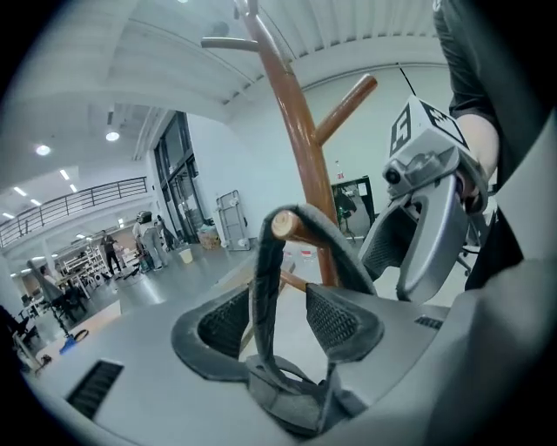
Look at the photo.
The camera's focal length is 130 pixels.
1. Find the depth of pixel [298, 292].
141.6 centimeters
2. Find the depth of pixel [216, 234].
292.1 centimeters
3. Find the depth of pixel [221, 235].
276.8 centimeters
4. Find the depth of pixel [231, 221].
243.6 centimeters
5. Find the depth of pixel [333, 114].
11.0 centimeters
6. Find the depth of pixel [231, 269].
177.3 centimeters
